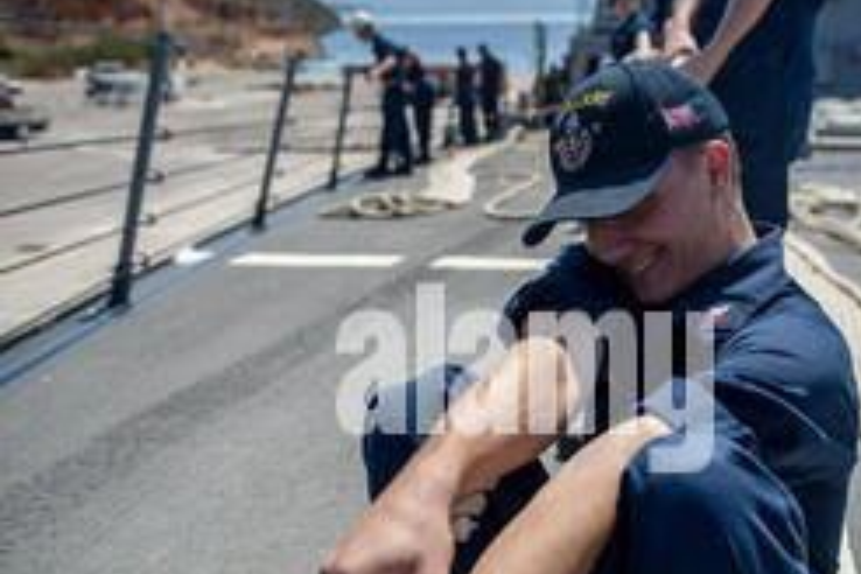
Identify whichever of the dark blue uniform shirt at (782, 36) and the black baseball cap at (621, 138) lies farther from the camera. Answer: The dark blue uniform shirt.
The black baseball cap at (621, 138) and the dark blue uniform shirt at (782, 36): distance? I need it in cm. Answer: 110.2 centimetres.
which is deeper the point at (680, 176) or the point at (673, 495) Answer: The point at (680, 176).
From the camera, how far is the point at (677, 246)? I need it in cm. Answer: 121.0 centimetres.
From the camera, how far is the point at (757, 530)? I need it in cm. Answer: 92.4 centimetres.
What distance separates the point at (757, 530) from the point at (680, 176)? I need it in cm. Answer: 42.4 centimetres.
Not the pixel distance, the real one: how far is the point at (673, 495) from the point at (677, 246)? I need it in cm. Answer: 38.9 centimetres.
